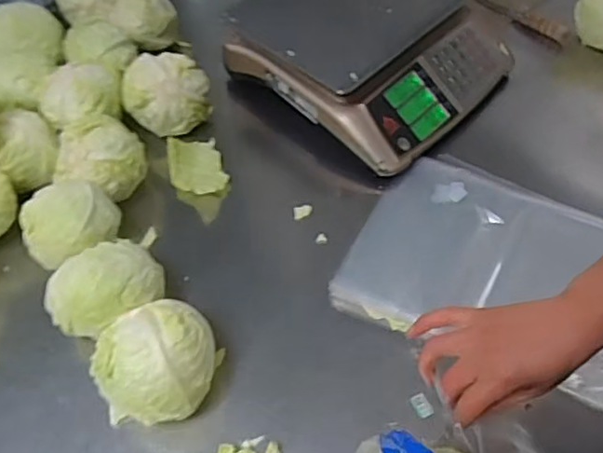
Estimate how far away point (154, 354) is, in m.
0.578
